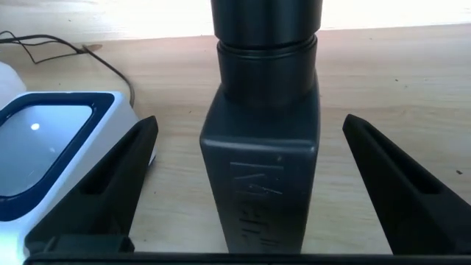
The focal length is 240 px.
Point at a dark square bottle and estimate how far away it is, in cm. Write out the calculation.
Location: (262, 169)
Opposite edges: (203, 125), (319, 127)
Size in pixels = sqrt((319 - 203)^2 + (127 - 125)^2) = 116 px
Physical size ≈ 3.4 cm
Distance = focal length * physical size / size in pixels = 240 * 3.4 / 116 = 7.0 cm
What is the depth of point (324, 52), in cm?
32.6
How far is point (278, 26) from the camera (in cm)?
5.8
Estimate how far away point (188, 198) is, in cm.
17.4
